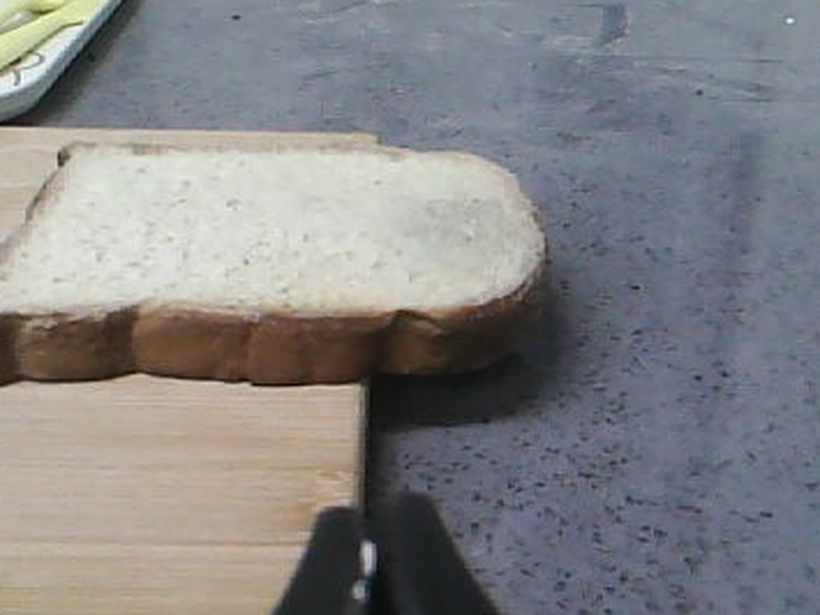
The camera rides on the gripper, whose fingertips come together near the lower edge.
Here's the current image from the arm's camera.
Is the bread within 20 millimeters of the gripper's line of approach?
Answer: no
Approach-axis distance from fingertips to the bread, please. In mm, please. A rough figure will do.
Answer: 164 millimeters
